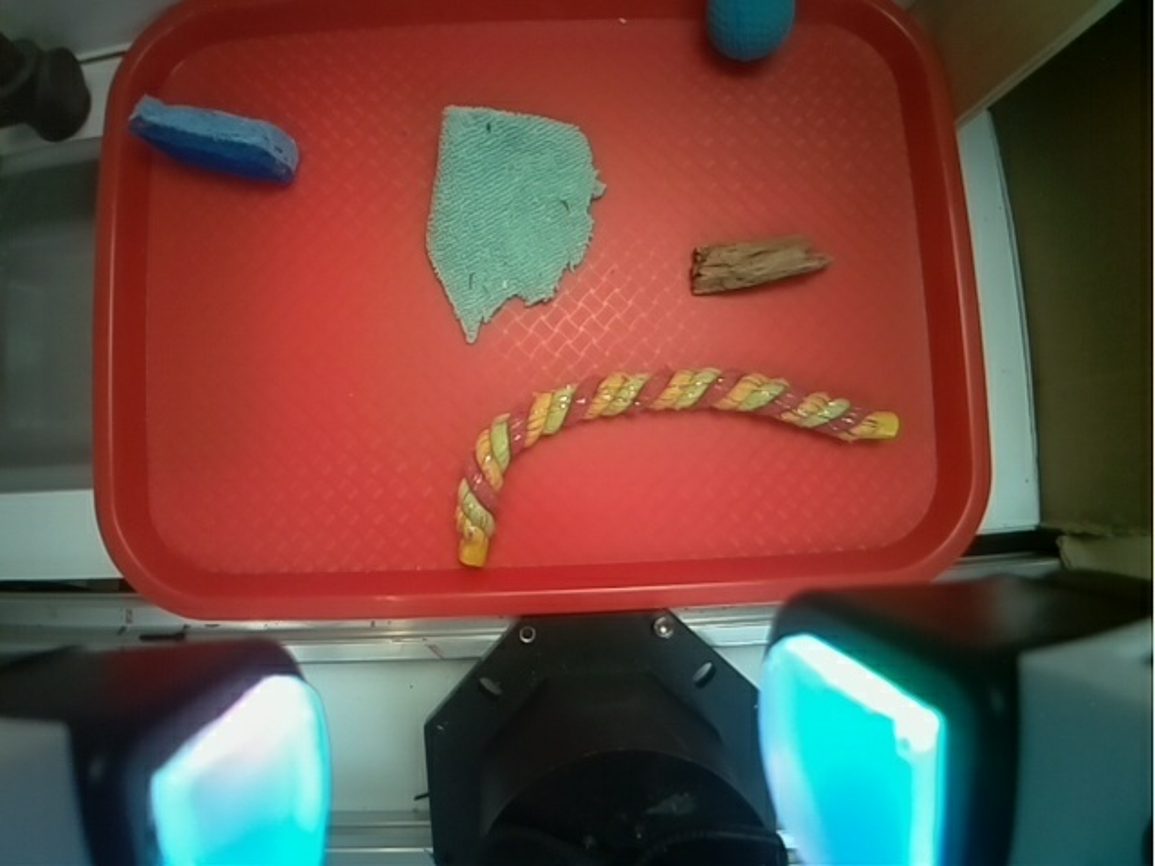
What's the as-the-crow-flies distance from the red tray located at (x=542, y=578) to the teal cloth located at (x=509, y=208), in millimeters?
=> I'd say 167 mm.
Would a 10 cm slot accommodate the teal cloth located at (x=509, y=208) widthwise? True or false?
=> true
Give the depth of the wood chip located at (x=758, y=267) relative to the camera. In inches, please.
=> 10.5 in or so.
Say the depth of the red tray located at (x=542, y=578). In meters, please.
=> Roughly 0.259 m.
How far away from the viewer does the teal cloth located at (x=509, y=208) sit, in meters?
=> Depth: 0.269 m.
